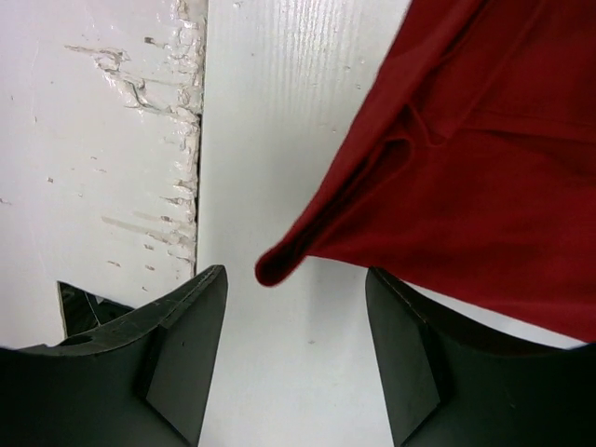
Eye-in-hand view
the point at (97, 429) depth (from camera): 61 mm
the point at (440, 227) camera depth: 209 mm
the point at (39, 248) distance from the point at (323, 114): 256 mm
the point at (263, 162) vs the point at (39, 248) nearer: the point at (263, 162)
